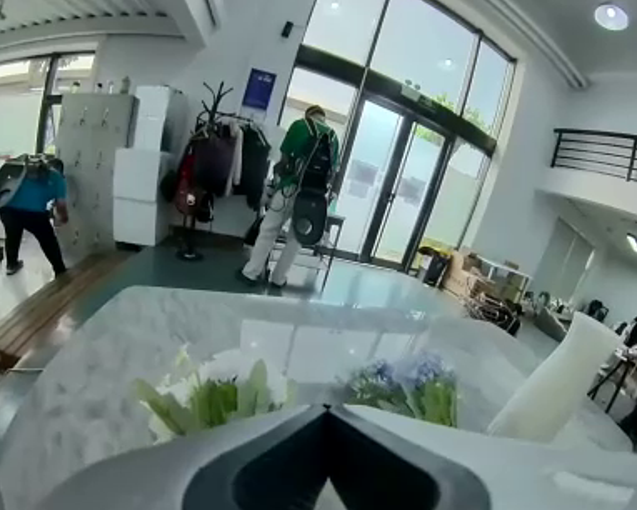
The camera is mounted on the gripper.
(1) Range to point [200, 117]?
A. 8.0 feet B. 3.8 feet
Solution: A.
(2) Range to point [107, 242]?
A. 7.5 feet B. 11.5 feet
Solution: A.
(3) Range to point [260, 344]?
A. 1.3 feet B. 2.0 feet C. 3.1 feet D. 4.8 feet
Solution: A.
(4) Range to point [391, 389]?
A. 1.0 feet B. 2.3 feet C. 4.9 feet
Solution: A.
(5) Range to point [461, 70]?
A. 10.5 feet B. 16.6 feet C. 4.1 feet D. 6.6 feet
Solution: A.
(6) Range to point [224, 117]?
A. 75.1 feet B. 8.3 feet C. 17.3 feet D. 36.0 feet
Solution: B.
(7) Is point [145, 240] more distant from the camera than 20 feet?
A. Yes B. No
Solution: B.
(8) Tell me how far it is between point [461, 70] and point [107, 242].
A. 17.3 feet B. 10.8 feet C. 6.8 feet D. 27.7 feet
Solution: A.
